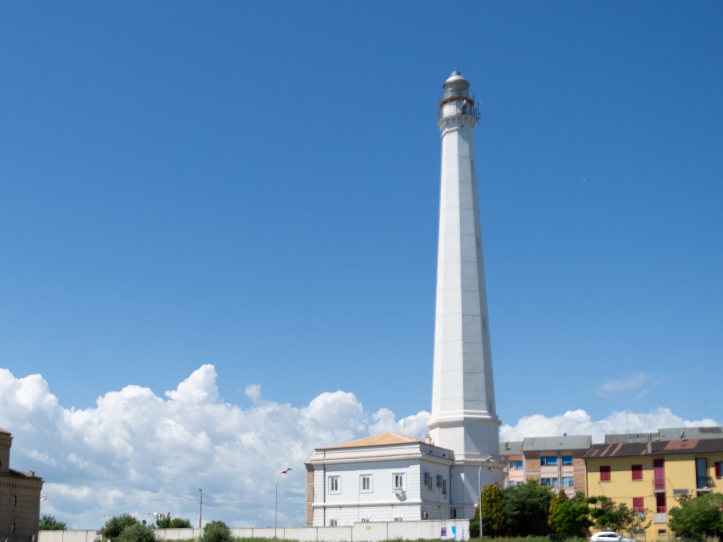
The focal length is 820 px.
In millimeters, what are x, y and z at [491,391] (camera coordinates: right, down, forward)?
(9247, 8699, 59705)

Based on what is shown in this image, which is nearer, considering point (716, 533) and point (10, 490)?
point (716, 533)

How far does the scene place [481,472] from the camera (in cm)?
5818

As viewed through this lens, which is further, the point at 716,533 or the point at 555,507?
the point at 555,507

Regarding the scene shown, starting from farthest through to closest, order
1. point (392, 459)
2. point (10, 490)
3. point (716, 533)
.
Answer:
1. point (10, 490)
2. point (392, 459)
3. point (716, 533)

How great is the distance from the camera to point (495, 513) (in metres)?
54.6

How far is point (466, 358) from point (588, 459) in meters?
14.5

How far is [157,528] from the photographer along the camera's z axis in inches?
2002

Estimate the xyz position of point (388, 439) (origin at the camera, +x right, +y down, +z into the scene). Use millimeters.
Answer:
(1850, 11729, 56921)

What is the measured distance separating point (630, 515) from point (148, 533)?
3430 centimetres

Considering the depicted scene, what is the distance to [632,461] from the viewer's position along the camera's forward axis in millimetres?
62819

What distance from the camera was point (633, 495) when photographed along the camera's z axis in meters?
62.1

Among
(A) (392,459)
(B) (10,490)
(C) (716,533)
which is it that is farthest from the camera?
(B) (10,490)

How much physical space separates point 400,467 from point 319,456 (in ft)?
22.7

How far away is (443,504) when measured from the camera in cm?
5700

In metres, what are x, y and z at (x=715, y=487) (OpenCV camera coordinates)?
(24.74, 15.27, 59.58)

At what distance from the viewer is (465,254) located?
60281 mm

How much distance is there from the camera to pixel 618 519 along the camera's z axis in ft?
189

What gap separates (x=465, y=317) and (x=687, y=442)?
19.9 m

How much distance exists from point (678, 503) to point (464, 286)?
20866 mm

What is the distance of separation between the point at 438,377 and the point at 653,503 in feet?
60.0

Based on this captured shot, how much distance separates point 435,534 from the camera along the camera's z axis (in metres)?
48.1

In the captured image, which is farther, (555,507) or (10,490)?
(10,490)
